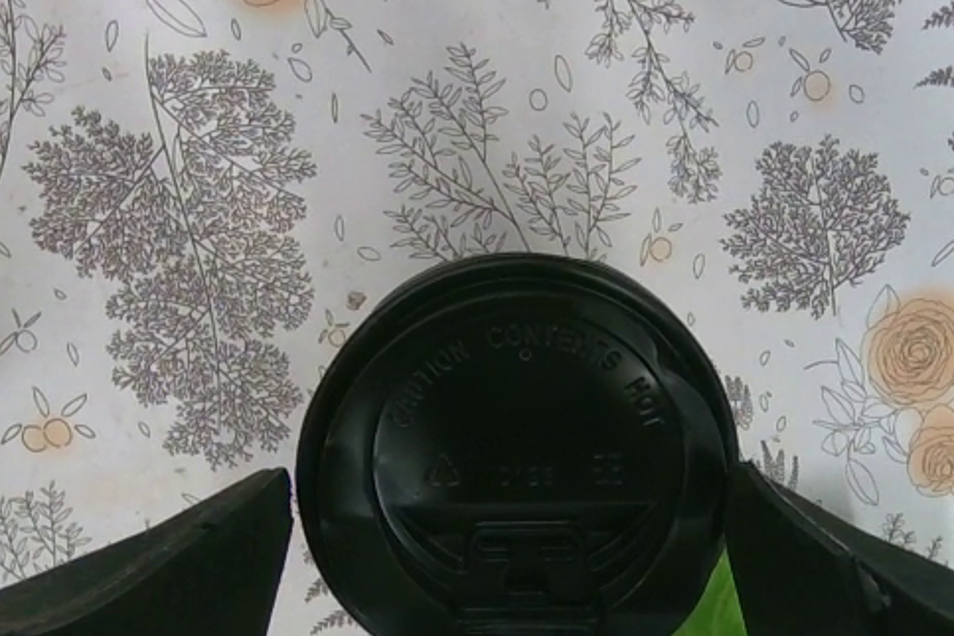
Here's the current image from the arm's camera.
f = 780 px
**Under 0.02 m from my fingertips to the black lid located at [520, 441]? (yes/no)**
yes

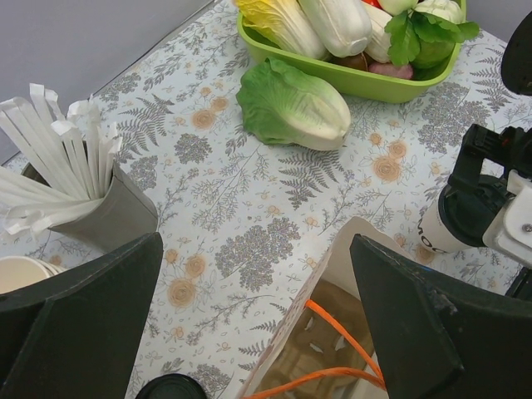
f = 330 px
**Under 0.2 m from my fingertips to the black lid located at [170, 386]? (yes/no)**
no

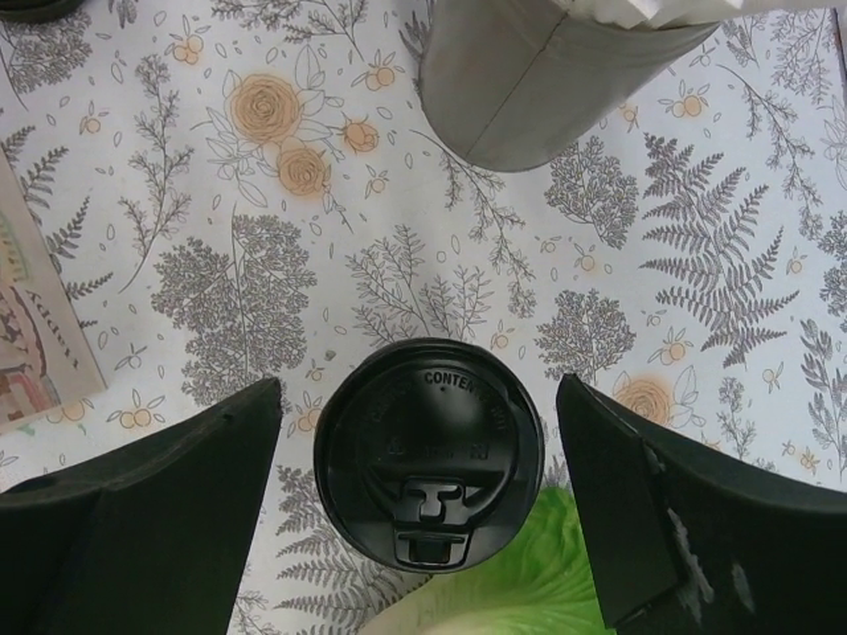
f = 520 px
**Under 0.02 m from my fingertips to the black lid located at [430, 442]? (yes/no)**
no

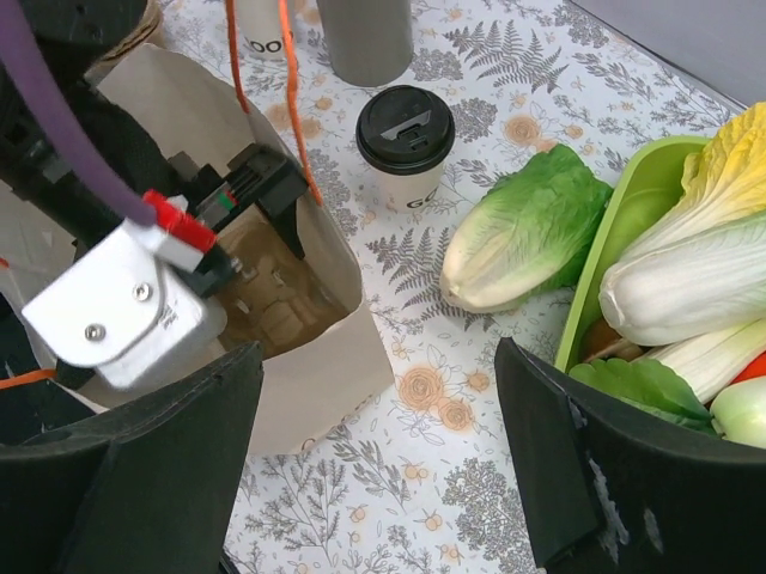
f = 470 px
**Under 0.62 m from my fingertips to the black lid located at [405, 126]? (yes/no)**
yes

